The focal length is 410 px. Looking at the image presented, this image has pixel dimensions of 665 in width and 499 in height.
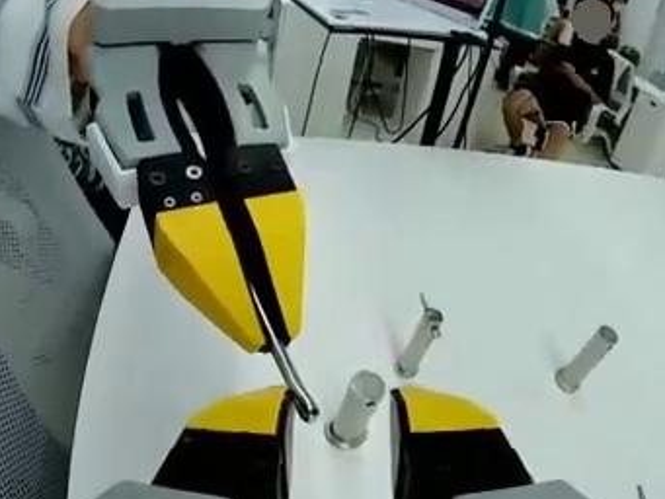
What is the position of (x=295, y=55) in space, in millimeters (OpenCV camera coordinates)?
(-180, -952, 1877)

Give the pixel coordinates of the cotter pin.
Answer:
(281, 367)

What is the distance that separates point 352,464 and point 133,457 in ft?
0.439

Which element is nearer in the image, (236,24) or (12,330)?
(236,24)

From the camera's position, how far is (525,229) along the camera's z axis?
47.5 cm

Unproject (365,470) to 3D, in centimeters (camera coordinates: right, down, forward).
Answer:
(2.1, 13.9, 23.2)

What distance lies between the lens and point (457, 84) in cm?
193.0

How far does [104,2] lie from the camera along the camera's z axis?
11.3cm

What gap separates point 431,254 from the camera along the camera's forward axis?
40.8cm

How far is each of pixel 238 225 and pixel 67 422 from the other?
244 millimetres

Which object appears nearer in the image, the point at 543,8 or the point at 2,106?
the point at 2,106

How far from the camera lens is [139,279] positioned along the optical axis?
319 millimetres

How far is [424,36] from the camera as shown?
538 millimetres

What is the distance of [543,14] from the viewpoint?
1416mm

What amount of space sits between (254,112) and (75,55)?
11.4 centimetres

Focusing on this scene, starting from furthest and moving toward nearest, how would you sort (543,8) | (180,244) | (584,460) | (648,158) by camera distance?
(648,158), (543,8), (584,460), (180,244)

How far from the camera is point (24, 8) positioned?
6.14 inches

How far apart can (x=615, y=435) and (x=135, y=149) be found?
1.250 ft
